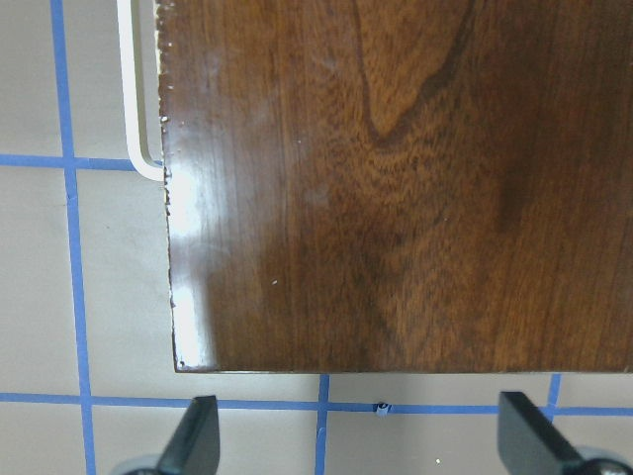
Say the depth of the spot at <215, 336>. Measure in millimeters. It's roughly 234 mm from the lens.
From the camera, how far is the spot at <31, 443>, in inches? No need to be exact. I'd say 19 in.
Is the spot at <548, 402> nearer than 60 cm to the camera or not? yep
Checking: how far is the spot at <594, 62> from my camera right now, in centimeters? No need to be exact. Somewhere near 21 cm.
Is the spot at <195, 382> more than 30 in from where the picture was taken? nope
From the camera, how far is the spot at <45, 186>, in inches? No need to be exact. It's 17 in away.
